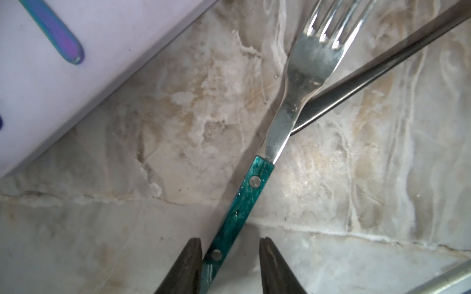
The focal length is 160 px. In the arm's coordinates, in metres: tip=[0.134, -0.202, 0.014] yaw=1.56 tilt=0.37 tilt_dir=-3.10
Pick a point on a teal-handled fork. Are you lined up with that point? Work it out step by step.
Teal-handled fork: at (257, 178)
Going straight down, the gripper lands at: (233, 243)
Offset right in the image ≈ 0.013 m
Offset up in the image ≈ 0.036 m
Image right, in the arm's axes = (cos(yaw), sin(yaw)) = (cos(1.56), sin(1.56)) = (0.011, 1.000)
Image up, in the arm's axes = (-sin(yaw), cos(yaw)) = (-1.000, 0.011)
Move = offset right × image right + offset up × image up = 0.013 × (0.011, 1.000) + 0.036 × (-1.000, 0.011) = (-0.036, 0.013) m
New position = tip + move = (0.134, -0.202) + (-0.036, 0.013) = (0.098, -0.189) m
Length of the move = √((-0.036)² + 0.013²) = 0.038 m
Lined up (within 0.02 m)? 0.038 ≥ 0.02, so no
